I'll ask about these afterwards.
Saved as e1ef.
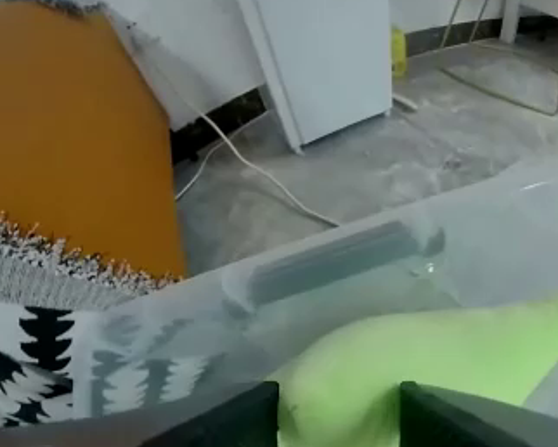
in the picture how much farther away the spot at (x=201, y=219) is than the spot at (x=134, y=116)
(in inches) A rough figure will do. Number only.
7
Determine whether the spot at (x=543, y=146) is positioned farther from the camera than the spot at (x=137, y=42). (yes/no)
No.
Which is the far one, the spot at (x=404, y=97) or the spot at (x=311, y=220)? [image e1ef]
spot at (x=404, y=97)
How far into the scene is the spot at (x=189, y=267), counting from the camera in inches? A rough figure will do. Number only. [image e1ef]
24
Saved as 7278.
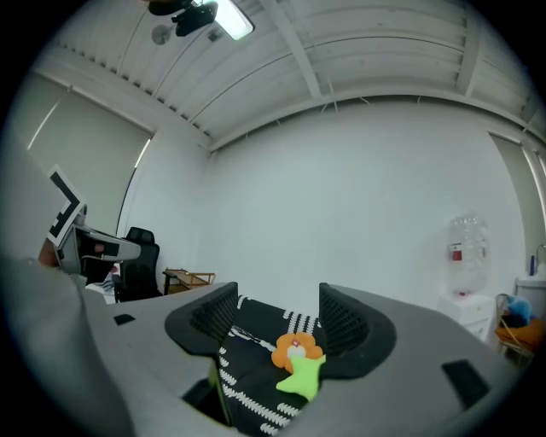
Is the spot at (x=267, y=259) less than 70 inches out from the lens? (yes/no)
Yes.
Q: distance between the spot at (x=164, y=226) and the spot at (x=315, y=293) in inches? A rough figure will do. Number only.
75
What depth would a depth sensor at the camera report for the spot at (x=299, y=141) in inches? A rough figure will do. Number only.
50
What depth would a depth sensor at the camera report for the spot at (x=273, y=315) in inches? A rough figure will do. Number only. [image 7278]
35
